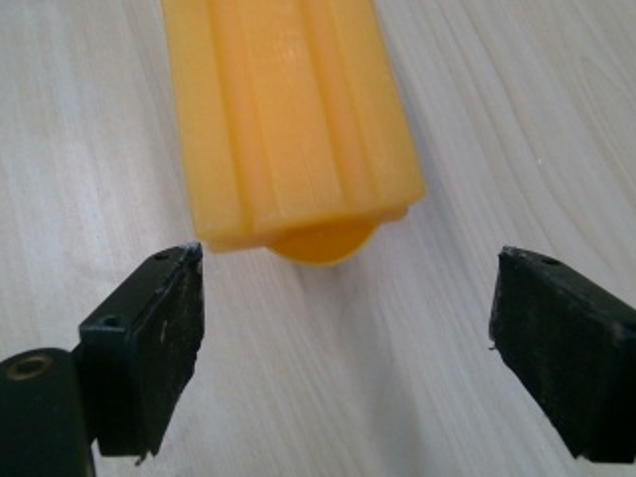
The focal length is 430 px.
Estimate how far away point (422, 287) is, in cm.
20.9
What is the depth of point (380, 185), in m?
0.131
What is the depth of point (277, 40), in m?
0.140
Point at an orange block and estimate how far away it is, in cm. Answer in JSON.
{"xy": [301, 167], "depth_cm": 13.1}
